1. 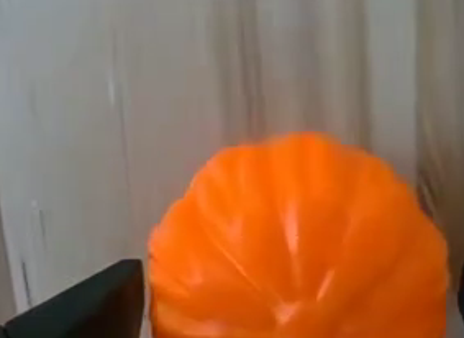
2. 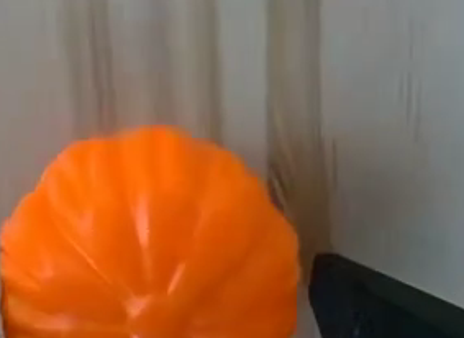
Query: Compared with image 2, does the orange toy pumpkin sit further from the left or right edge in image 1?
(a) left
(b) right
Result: a
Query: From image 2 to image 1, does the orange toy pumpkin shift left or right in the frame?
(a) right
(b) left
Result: a
